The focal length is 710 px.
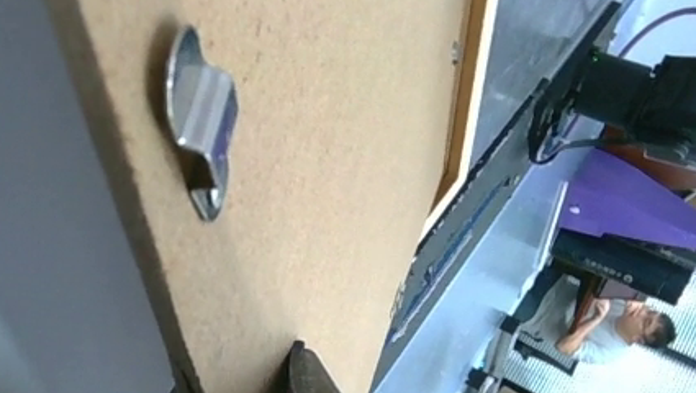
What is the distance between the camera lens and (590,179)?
110.7 cm

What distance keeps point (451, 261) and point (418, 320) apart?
58 mm

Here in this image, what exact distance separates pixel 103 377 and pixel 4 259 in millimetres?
78

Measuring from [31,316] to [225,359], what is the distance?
119mm

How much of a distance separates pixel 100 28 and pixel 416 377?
685 mm

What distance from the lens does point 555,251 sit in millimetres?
1223

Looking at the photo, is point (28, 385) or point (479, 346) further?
point (479, 346)

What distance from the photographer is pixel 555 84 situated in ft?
2.28

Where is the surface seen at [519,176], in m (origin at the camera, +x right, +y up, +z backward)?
(0.169, 0.018, -0.739)

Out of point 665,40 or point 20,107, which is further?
point 665,40

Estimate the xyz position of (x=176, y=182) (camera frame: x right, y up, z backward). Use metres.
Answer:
(-0.021, 0.002, -0.084)

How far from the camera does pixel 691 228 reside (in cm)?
107.9

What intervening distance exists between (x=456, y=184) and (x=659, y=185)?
2.423 ft

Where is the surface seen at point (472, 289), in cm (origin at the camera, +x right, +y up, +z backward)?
(13.1, -10.0, -77.2)

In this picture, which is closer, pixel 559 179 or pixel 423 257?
pixel 423 257

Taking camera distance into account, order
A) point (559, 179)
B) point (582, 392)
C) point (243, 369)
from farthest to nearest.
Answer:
1. point (582, 392)
2. point (559, 179)
3. point (243, 369)

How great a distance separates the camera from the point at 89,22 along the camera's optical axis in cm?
6.4

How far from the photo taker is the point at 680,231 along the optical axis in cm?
108.1

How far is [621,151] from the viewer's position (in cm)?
113.1

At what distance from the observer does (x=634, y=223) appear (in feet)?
3.64

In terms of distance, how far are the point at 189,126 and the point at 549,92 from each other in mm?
643

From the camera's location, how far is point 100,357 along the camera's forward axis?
9.33 inches

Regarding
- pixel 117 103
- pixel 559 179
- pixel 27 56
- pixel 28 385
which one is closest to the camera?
pixel 117 103
